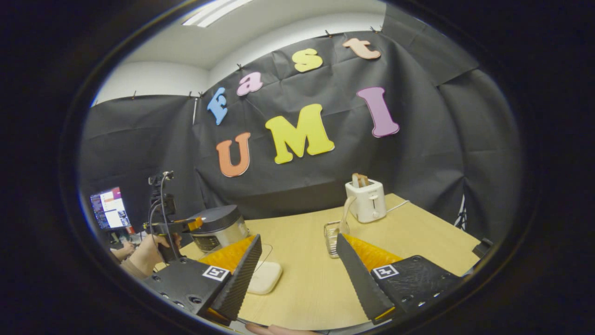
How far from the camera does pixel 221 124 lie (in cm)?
97.1

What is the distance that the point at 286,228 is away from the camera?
0.702 meters

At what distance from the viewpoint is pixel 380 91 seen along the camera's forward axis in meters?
0.564

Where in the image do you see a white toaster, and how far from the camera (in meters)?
(366, 200), 0.521 meters

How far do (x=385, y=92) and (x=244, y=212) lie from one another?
121.6cm

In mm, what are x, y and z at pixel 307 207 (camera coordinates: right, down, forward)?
(76, 166, 872)

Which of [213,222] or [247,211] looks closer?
[213,222]

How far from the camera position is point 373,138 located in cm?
65.2

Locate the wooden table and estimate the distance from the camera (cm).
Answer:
(418, 237), 31.6 cm

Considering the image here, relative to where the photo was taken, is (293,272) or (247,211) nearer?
(293,272)

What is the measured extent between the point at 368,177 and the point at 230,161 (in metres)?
0.867

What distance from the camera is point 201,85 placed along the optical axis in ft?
3.395

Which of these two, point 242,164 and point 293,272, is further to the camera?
point 242,164

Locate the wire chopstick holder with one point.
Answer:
(332, 238)

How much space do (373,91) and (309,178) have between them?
0.647 m

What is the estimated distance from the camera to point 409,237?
34.3cm

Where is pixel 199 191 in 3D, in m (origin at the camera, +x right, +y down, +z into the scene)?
(-0.801, 0.095, 1.093)

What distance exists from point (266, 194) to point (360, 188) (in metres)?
0.566

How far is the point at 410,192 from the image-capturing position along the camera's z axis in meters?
0.658

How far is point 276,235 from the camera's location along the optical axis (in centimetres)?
65.4
